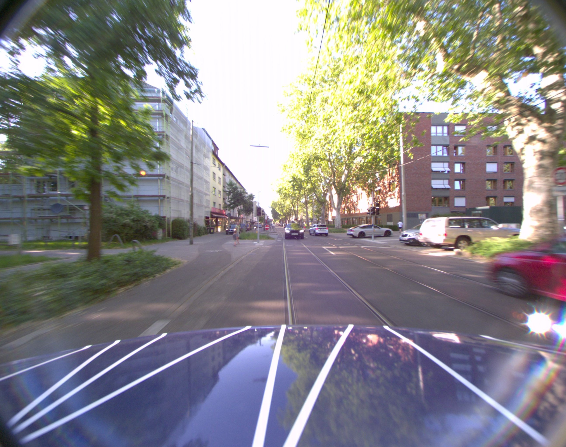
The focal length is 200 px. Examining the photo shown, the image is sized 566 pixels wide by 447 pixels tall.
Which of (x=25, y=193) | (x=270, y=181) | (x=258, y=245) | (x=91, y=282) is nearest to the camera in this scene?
(x=91, y=282)

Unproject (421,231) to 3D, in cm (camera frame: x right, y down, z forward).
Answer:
(820, 35, 1189)

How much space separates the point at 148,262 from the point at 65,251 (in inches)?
382

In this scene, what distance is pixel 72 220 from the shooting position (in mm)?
19318

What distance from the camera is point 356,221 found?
175ft

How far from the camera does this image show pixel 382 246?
564 inches

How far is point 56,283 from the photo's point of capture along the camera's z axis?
4694mm

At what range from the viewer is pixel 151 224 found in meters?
15.9

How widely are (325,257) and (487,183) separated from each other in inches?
1725

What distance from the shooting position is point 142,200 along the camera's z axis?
19.5m

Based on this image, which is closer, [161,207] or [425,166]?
[161,207]

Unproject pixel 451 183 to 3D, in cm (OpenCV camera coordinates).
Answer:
(2925, -738, 3482)

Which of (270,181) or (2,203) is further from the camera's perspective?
(270,181)

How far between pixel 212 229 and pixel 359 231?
21.9 m

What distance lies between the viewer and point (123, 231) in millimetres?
13880

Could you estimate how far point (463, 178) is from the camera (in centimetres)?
3489

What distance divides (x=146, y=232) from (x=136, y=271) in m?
11.8

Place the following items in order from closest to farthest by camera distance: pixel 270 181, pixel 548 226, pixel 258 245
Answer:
pixel 548 226 < pixel 258 245 < pixel 270 181

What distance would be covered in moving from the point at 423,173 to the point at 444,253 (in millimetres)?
30782

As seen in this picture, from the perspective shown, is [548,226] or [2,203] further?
[2,203]

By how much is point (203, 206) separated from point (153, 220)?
12.5m

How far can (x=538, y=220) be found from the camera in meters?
7.64

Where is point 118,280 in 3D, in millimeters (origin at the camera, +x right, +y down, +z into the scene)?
(-4463, 1462, 5340)
